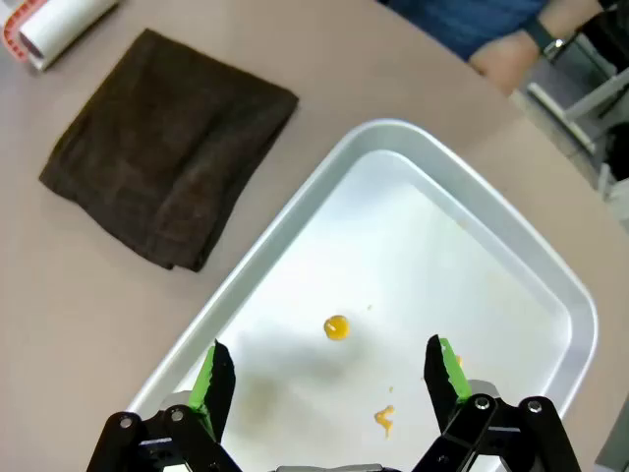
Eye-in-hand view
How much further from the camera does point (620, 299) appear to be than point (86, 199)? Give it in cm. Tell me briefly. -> The extra depth of point (620, 299) over point (86, 199) is 6.6 cm.
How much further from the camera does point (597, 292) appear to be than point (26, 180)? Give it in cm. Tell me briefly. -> The extra depth of point (597, 292) over point (26, 180) is 5.5 cm.
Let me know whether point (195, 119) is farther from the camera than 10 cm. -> Yes
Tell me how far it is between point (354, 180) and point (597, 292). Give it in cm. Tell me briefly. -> A string stretched from point (354, 180) to point (597, 292) would measure 28.0 cm.
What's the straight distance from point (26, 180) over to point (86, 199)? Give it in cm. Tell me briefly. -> The real-world distance between point (26, 180) and point (86, 199) is approximately 8.2 cm.
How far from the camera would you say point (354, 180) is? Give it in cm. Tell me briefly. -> Point (354, 180) is at a depth of 26.5 cm.
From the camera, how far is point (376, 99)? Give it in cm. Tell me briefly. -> Point (376, 99) is at a depth of 28.4 cm.
